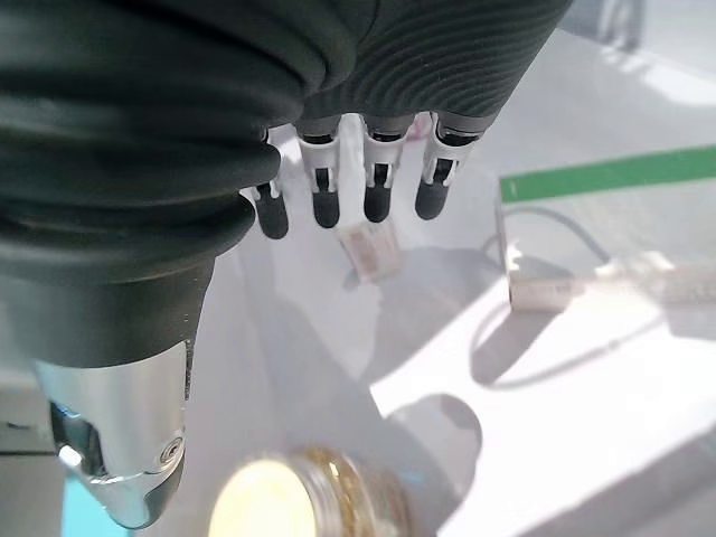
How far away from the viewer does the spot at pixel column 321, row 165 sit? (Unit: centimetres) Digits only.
15.3

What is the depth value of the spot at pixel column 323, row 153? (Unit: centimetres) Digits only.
14.8

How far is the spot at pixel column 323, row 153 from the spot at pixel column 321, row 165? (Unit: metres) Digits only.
0.006

